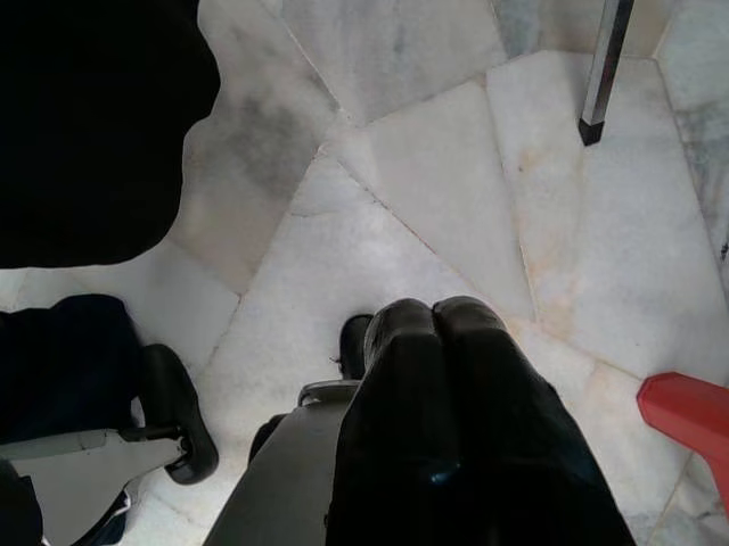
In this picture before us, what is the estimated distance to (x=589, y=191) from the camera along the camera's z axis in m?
0.633

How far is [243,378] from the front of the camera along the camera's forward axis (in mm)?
640

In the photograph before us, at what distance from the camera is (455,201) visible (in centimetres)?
64.1

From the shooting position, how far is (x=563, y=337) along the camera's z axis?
25.30 inches

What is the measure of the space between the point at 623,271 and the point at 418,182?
1.020ft

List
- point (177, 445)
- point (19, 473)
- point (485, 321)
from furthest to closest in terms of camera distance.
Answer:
point (177, 445) > point (19, 473) > point (485, 321)

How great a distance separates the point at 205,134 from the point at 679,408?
70.8cm

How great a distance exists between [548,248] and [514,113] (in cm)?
19.6

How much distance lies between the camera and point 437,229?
0.641m

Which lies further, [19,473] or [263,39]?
[263,39]

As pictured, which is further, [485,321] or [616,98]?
[616,98]

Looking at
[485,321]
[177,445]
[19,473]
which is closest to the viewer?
[485,321]

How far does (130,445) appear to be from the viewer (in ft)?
1.601

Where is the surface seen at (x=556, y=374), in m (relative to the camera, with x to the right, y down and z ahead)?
(0.271, 0.155, 0.643)

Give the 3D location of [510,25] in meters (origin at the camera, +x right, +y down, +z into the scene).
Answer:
(0.203, -0.334, 0.635)

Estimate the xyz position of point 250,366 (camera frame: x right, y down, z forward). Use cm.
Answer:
(-16.1, 14.3, 64.0)

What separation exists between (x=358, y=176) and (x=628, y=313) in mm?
426

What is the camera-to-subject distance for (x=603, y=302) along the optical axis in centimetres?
64.1

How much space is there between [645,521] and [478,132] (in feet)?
1.956

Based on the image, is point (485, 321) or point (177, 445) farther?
point (177, 445)

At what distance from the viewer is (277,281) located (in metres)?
0.641

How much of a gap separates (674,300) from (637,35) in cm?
35.6

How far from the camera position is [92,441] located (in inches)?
17.24
